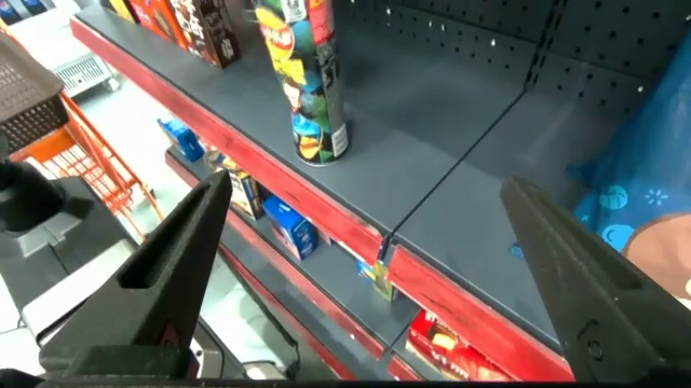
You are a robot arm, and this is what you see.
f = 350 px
**Question:** The spot at (x=202, y=123) or the spot at (x=251, y=291): which one is nearer the camera?
a) the spot at (x=202, y=123)
b) the spot at (x=251, y=291)
**Answer:** a

**Question:** depth of the spot at (x=353, y=57) relative to the spot at (x=454, y=115), how much more
a) 2.1 cm
b) 9.7 cm
c) 4.5 cm
d) 1.0 cm
**Answer:** b

**Question:** Is the spot at (x=479, y=152) or the spot at (x=39, y=43) the nearer one?
a) the spot at (x=39, y=43)
b) the spot at (x=479, y=152)
**Answer:** b

**Question:** What is the true 3D distance from the spot at (x=353, y=57) to the spot at (x=479, y=152)?
a) 25.5 cm
b) 47.7 cm
c) 89.2 cm
d) 166.8 cm
**Answer:** a

**Question:** Range to the spot at (x=610, y=73)?
a) 26.6 cm
b) 57.3 cm
c) 18.1 cm
d) 39.1 cm
**Answer:** d

**Question:** What's the length of the vector from the spot at (x=251, y=291) to the spot at (x=202, y=123)?
a) 383.1 cm
b) 158.9 cm
c) 102.4 cm
d) 246.7 cm
**Answer:** c

